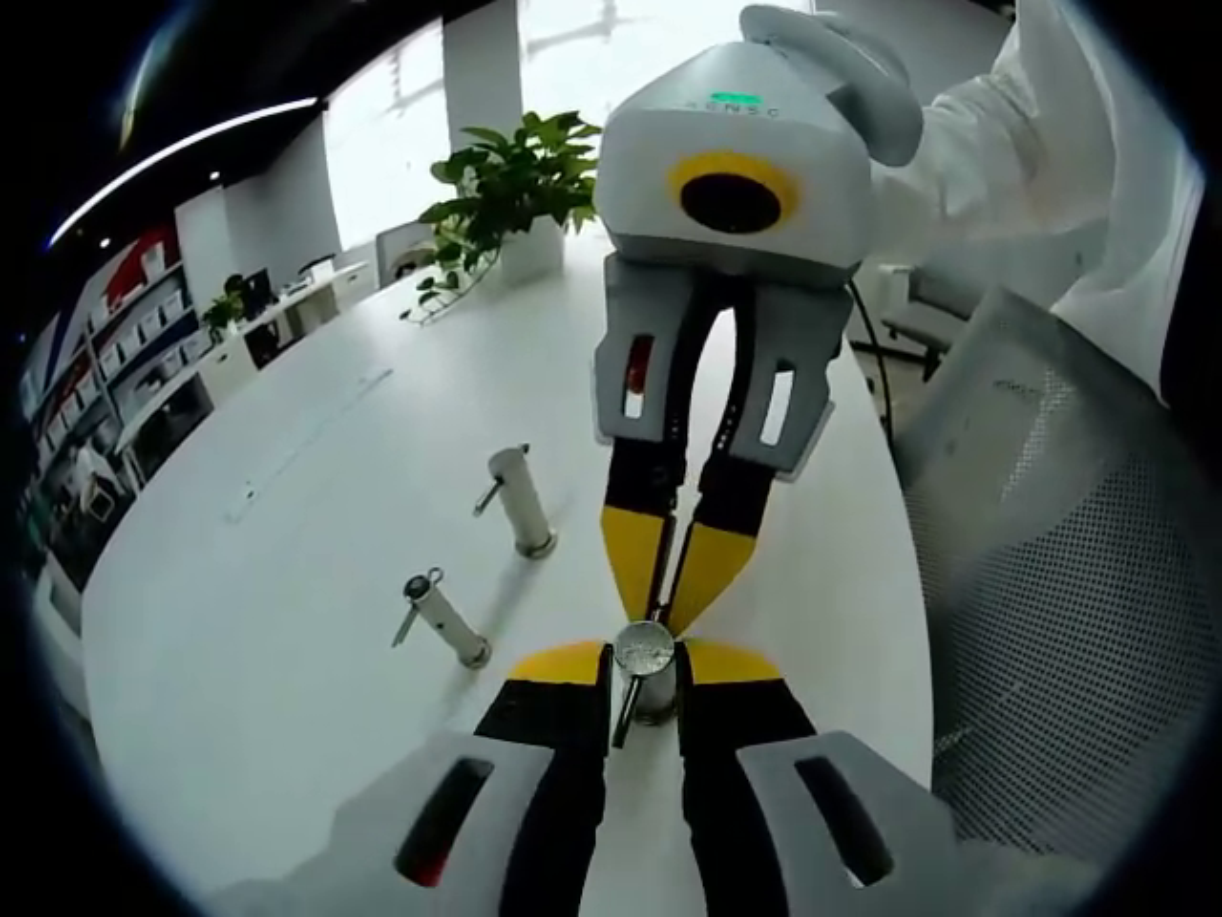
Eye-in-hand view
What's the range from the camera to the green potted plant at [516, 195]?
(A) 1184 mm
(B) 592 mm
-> B
